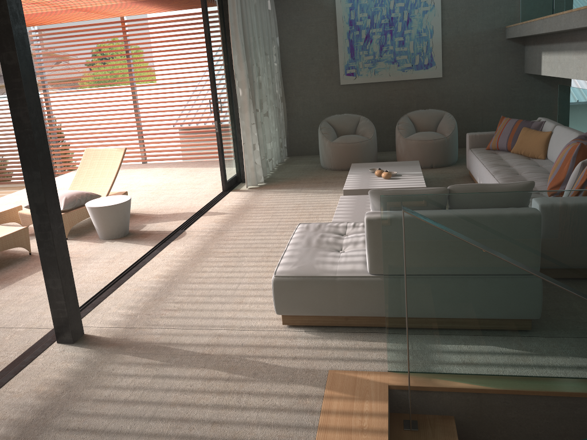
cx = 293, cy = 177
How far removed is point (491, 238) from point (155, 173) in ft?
23.8

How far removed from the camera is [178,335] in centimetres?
328

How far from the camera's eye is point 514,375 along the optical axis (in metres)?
2.60

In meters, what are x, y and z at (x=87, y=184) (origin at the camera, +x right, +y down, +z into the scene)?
(-2.56, 0.09, 6.30)

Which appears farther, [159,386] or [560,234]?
[159,386]

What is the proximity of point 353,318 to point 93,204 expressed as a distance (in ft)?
11.1

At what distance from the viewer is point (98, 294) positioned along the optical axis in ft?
13.2

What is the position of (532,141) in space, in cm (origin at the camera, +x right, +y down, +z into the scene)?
(272, -41, 576)

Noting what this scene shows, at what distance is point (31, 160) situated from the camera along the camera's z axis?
9.94ft

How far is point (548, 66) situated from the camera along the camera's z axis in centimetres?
707

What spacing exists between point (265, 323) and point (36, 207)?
1.61 metres

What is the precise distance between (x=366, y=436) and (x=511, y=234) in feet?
3.79

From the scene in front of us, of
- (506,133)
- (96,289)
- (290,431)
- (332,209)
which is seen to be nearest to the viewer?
(290,431)

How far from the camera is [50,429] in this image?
249 centimetres

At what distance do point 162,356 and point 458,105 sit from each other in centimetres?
703

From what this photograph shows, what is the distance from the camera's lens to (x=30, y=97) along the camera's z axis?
9.79 ft

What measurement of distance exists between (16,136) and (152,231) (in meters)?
2.71

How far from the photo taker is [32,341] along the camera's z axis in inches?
134

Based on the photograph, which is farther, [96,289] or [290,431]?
[96,289]

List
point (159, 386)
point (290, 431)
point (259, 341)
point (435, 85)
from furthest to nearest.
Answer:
1. point (435, 85)
2. point (259, 341)
3. point (159, 386)
4. point (290, 431)

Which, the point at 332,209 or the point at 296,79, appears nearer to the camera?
the point at 332,209

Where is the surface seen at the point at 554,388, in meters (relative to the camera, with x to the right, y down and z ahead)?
(1.28, 1.03, 2.48)

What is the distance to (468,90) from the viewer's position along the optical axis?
8548 mm
